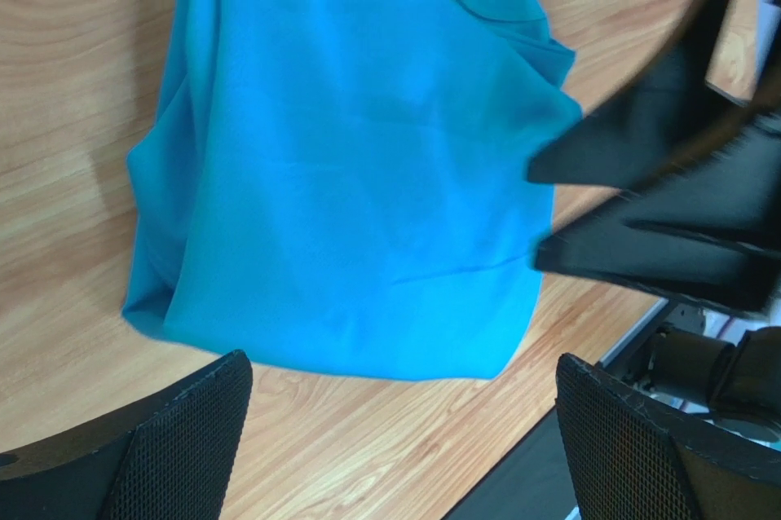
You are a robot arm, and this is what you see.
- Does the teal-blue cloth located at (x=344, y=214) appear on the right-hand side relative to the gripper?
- no
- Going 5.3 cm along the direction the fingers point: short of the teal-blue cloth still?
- yes
